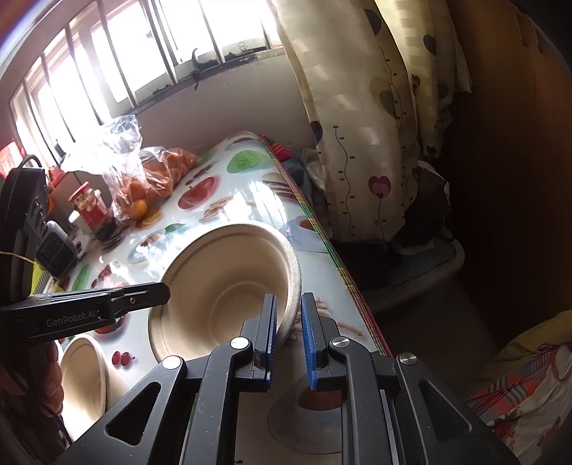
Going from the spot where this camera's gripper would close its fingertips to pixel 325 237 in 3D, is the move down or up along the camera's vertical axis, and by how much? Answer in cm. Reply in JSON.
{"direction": "up", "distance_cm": 4.2}

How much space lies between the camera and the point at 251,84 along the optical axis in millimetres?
475

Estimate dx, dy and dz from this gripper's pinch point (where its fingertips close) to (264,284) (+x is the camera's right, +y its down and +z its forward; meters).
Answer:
(-0.019, -0.003, 0.047)

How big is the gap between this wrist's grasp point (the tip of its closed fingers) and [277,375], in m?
0.059

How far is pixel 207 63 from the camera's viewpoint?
43.7cm

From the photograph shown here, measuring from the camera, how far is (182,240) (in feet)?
0.941

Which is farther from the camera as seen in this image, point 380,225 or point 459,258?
point 459,258

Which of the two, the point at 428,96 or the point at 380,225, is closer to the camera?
the point at 380,225

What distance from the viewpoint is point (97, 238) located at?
0.378m

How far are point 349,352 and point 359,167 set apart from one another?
0.347 meters

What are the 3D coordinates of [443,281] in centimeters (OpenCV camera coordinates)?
(43.0, 10.4, 48.1)

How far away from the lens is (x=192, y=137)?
53.2cm

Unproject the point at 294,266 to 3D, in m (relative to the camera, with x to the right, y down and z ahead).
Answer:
(0.005, 0.014, 0.131)

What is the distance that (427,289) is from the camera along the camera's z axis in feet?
1.580

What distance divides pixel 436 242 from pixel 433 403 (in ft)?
2.033

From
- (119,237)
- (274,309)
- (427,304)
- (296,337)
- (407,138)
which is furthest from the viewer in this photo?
(427,304)

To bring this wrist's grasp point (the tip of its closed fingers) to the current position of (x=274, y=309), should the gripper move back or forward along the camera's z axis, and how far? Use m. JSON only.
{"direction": "back", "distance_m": 0.024}

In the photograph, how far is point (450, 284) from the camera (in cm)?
62.5

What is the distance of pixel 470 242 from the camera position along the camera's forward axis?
0.527m

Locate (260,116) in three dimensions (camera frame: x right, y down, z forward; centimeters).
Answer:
(-7.1, -35.4, 53.8)

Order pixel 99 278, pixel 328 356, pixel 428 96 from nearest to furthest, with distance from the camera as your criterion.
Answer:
pixel 328 356, pixel 99 278, pixel 428 96

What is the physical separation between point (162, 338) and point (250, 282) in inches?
3.44

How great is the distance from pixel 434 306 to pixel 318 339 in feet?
2.415

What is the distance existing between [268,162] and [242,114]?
0.283 m

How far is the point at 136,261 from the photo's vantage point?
288mm

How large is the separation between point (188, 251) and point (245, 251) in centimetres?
5.1

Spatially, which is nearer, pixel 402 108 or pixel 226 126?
pixel 402 108
